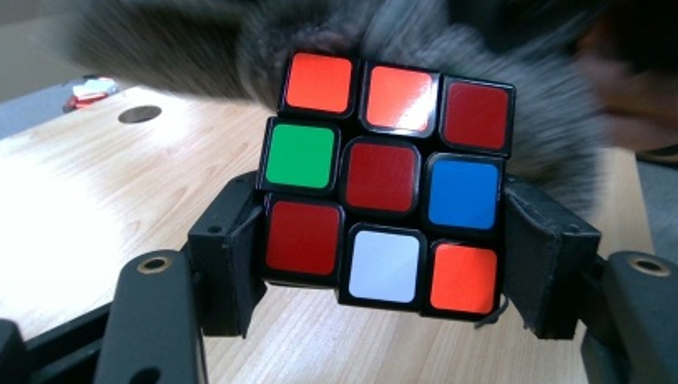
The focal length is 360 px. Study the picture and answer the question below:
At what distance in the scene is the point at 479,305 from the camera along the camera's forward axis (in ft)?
0.28

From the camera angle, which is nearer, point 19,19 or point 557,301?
point 557,301

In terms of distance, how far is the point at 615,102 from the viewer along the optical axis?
0.15m

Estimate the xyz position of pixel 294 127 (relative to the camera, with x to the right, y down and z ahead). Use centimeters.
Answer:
(-1.1, -1.6, 8.6)

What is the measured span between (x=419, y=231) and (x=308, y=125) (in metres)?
0.04

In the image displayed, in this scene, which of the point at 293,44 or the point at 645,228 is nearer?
the point at 293,44

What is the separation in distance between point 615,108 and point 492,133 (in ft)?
0.36

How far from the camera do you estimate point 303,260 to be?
0.278 ft

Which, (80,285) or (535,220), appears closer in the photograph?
(535,220)

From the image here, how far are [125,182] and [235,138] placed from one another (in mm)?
113

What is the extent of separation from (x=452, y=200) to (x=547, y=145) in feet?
0.19

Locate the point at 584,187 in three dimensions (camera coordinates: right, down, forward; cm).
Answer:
(8.5, -0.2, 12.4)

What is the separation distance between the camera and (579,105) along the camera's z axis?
0.12m

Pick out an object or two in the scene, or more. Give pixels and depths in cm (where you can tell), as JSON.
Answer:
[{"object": "blurred grey knitted cloth", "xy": [235, 32]}, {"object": "puzzle cube", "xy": [388, 178], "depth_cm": 8.6}]

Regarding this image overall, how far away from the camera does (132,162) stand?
350mm

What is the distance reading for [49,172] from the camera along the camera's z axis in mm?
337

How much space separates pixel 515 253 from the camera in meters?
0.08

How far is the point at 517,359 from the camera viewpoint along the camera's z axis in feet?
0.64
